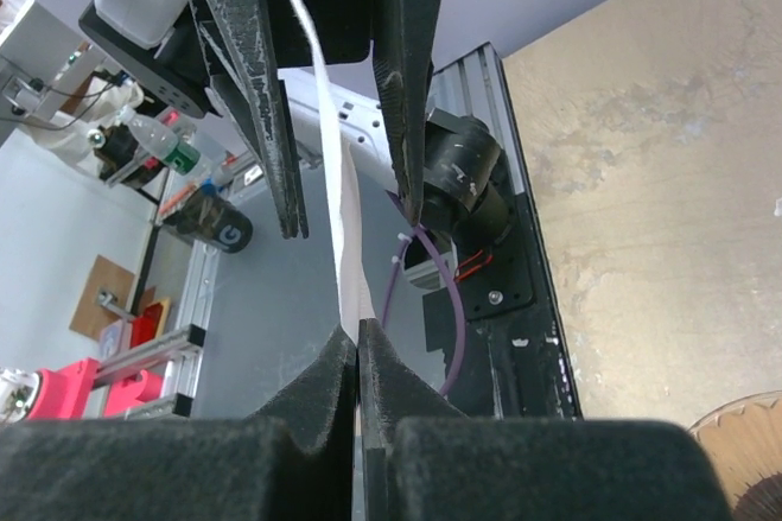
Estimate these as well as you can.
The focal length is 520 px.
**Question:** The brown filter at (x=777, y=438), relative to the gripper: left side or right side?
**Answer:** right

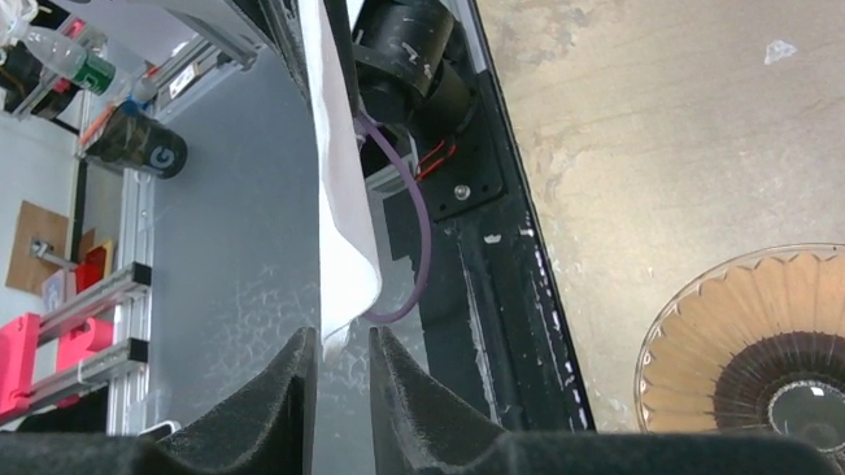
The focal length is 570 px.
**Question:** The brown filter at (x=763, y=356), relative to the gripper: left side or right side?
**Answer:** right

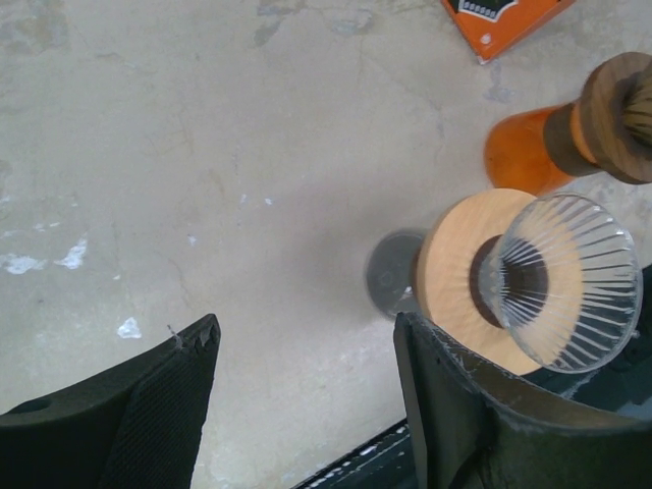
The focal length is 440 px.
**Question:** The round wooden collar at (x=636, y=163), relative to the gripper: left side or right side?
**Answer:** right

